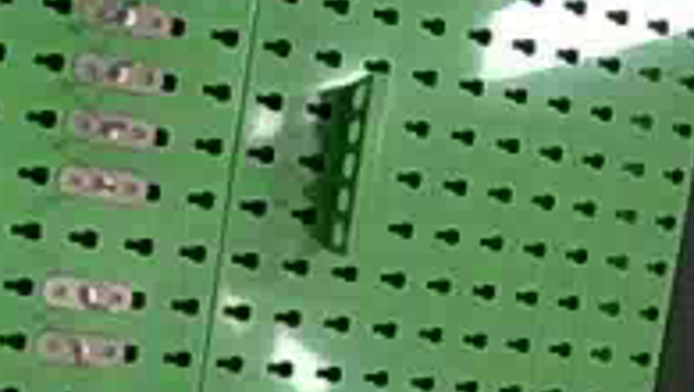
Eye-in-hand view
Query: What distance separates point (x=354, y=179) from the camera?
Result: Approximately 28.2 in.
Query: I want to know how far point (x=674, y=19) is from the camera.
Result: That's 35.3 in.
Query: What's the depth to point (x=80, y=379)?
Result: I'd estimate 27.4 in.
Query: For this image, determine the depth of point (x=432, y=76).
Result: Maybe 32.0 in.
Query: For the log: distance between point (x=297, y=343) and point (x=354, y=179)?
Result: Best guess: 7.0 in.
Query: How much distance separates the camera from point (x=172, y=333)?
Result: Roughly 28.5 in.
